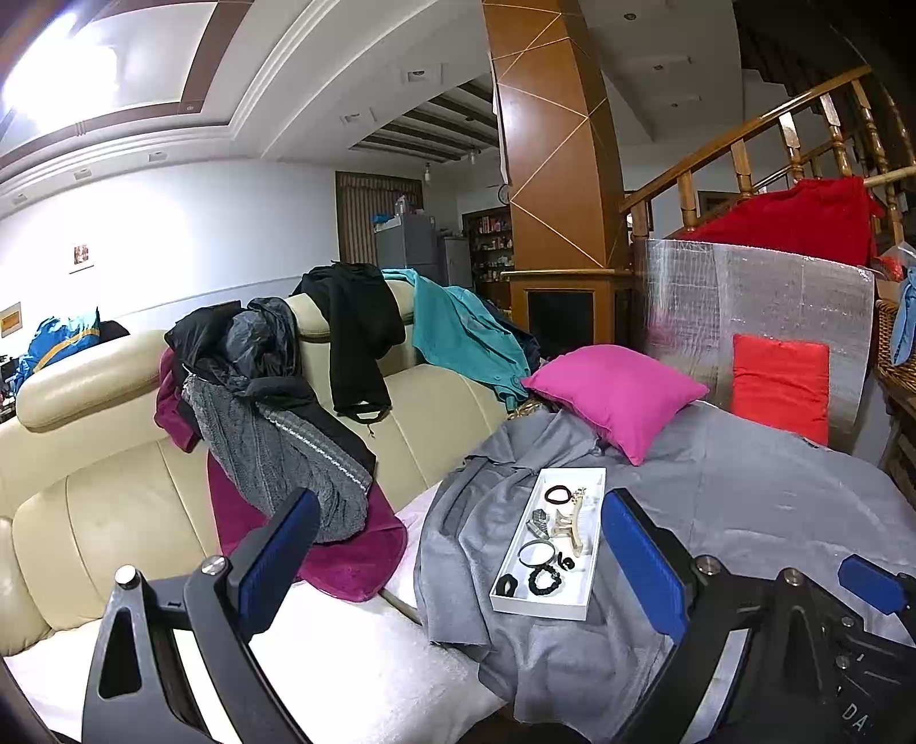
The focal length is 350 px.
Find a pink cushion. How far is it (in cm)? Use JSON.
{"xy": [618, 388], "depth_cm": 78.3}
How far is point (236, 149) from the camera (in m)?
2.639
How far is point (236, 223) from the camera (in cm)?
311.3
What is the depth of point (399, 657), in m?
0.383
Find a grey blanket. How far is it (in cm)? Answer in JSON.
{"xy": [749, 494], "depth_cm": 54.8}
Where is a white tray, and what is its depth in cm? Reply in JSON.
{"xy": [567, 602], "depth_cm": 41.7}
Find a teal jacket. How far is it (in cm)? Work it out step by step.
Position in the image: (456, 334)
Edges: (396, 269), (520, 402)
Size in the image = √((520 - 396)² + (402 - 269)²) = 182 px
Physical size ≈ 53.0 cm
Distance = focal length × physical size / size in the image = 350 × 53.0 / 182 = 101.9 cm
